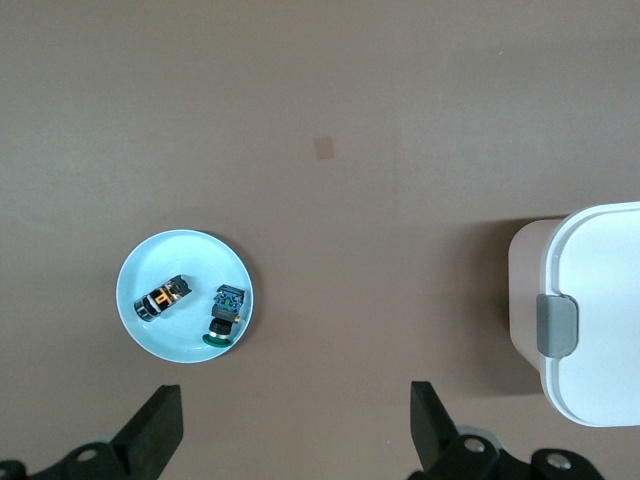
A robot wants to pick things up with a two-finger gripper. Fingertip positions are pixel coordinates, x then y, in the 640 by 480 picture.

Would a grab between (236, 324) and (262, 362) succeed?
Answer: No

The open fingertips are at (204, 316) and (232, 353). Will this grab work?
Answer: Yes

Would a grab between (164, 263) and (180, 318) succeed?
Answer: Yes

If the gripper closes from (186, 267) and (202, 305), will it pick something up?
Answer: No

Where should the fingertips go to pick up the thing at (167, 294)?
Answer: [[155, 280], [177, 310]]

